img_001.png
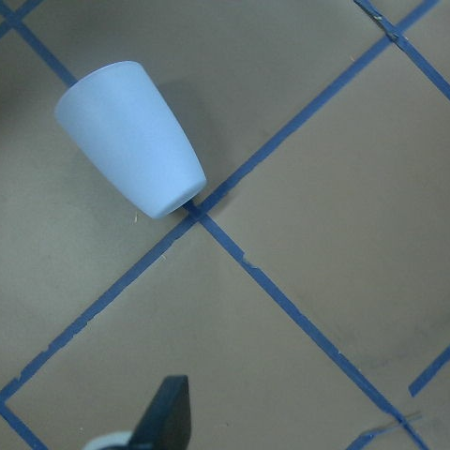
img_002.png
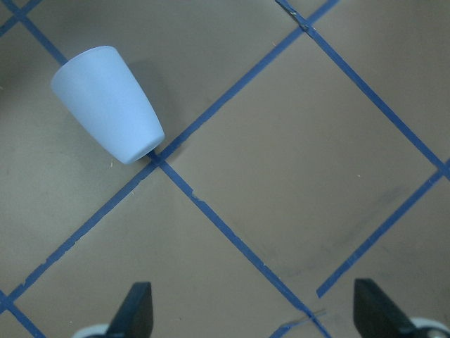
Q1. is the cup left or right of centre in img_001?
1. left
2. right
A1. 1. left

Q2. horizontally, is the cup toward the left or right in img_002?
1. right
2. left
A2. 2. left

